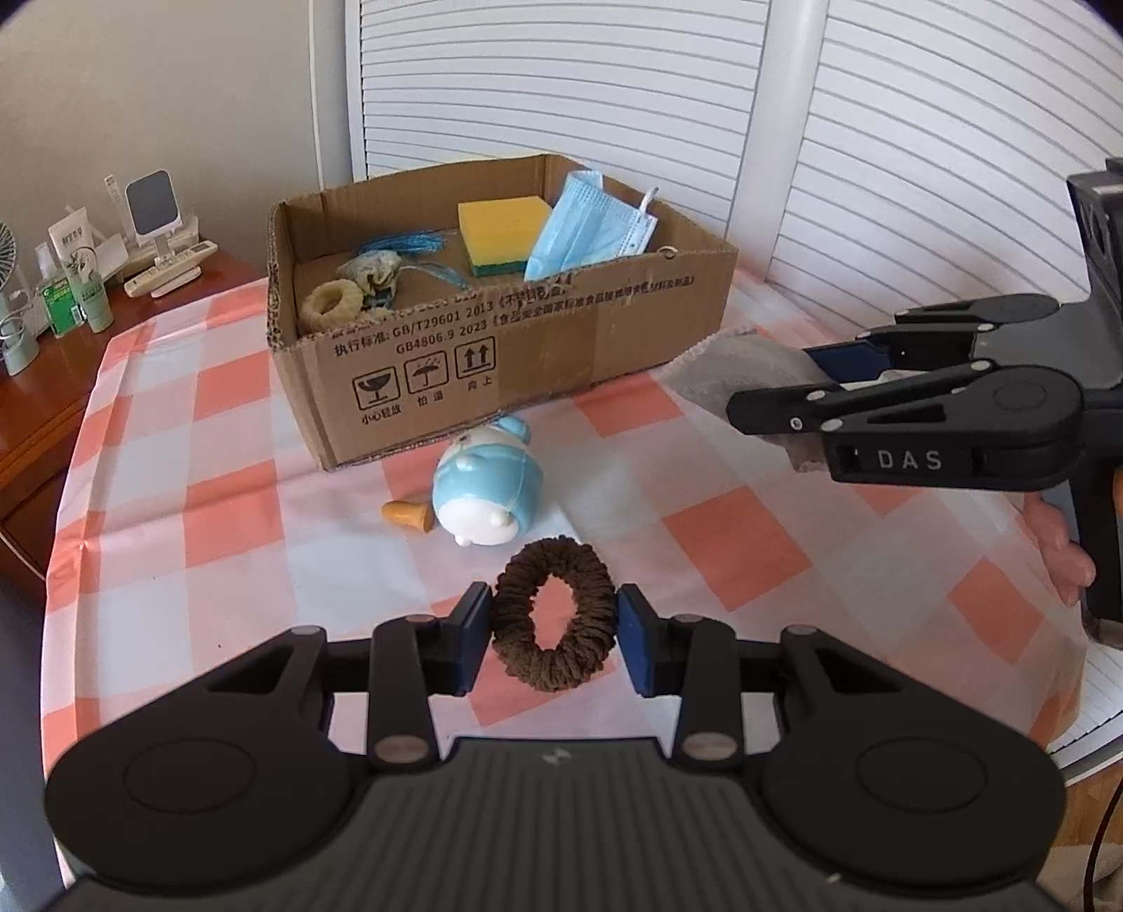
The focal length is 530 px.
What's the depth to the blue face mask @ (x=589, y=229)?
Answer:
Roughly 28.0 centimetres.
Planning a pinch grasp on the pale blue plush toy @ (x=487, y=491): how wide is it?
Answer:
Roughly 4.4 centimetres.
Now find how far the counter @ (x=210, y=506) is from the pale blue plush toy @ (x=487, y=491).
Answer:
Roughly 15.1 centimetres.
What's the range from the camera to the cream scrunchie @ (x=331, y=301)?
Answer:
Roughly 29.4 centimetres.
Which of these is closer to the viewer: the pale blue plush toy @ (x=487, y=491) or the yellow sponge @ (x=502, y=229)?
Answer:
The pale blue plush toy.
